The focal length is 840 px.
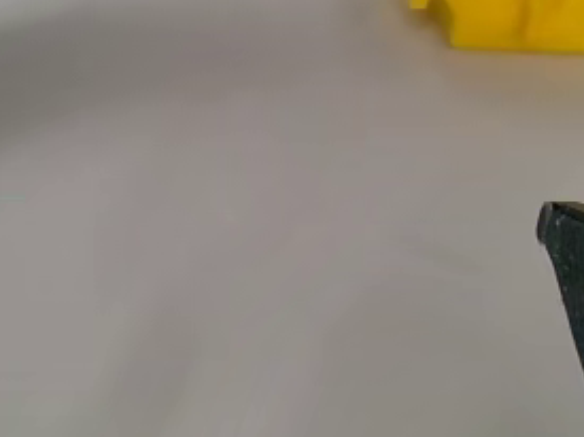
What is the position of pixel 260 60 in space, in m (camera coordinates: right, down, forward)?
(-0.014, -0.067, 0.354)

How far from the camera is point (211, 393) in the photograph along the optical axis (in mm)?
207

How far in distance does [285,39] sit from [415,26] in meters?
0.065

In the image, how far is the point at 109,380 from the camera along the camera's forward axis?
0.207 meters

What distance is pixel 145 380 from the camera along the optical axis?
0.208 meters

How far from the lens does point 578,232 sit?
0.099 metres

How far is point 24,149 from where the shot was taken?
11.19 inches

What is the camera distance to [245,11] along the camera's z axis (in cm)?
39.4

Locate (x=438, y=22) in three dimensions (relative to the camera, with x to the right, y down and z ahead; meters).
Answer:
(0.069, -0.093, 0.402)

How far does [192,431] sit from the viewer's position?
0.198 metres

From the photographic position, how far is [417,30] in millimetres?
391

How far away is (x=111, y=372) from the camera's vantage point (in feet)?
0.684

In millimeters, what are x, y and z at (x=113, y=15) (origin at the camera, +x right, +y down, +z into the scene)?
(-81, -93, 376)
